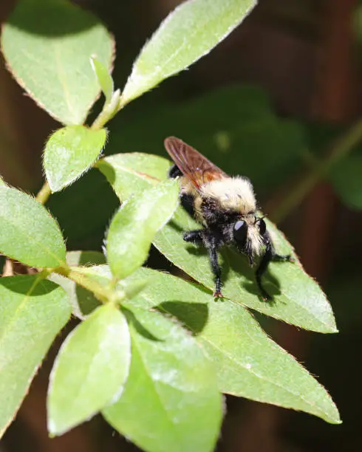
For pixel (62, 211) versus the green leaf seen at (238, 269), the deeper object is pixel (62, 211).
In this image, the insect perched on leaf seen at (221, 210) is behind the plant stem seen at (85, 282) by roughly 3.2 cm.
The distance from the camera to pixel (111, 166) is 12.2 cm.
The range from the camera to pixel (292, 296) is 11.9 cm.
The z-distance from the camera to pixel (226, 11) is 12.4 cm.
